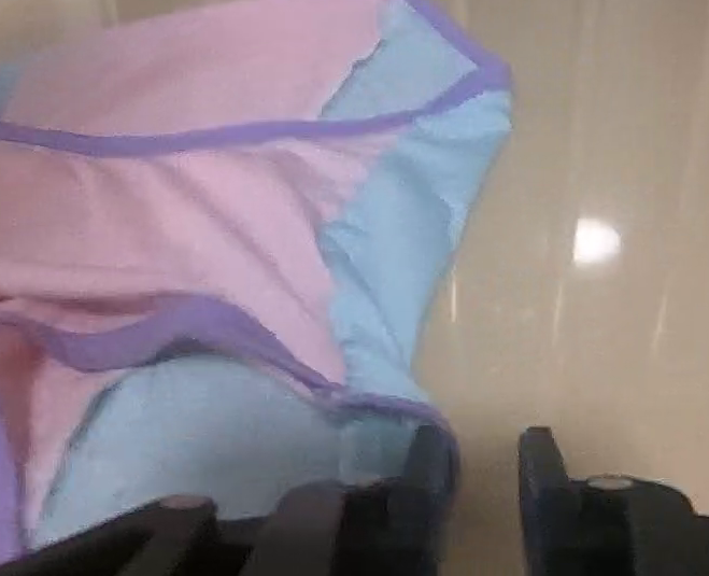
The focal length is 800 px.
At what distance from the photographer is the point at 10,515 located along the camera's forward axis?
182 millimetres

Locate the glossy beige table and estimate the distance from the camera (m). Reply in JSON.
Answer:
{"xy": [698, 146], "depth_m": 0.308}

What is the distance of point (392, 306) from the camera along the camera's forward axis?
0.785 feet

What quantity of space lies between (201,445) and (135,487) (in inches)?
0.81

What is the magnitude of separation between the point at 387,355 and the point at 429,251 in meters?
0.051

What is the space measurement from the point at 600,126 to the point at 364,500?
0.265 meters

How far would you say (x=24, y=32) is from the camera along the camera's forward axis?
468 millimetres

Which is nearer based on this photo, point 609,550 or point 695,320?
point 609,550

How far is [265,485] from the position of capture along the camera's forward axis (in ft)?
0.625

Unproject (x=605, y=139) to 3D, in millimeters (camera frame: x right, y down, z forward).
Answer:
(102, -61, 315)

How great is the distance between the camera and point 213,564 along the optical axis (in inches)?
3.40

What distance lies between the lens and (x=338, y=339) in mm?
229

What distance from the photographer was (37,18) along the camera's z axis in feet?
1.602

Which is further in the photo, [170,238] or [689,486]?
[170,238]

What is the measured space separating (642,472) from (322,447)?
0.263ft

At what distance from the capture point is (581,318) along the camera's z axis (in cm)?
23.3

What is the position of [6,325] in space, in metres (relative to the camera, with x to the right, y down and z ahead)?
(-0.110, 0.012, 0.237)
